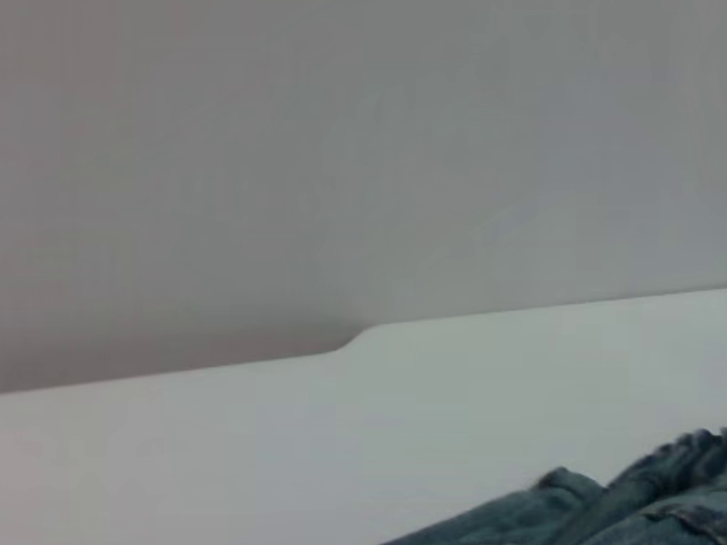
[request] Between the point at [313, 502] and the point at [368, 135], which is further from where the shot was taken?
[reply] point at [368, 135]
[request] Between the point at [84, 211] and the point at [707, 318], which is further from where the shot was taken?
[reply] point at [707, 318]
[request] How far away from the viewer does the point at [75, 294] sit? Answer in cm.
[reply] 39.5
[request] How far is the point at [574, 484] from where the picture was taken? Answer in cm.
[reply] 35.7
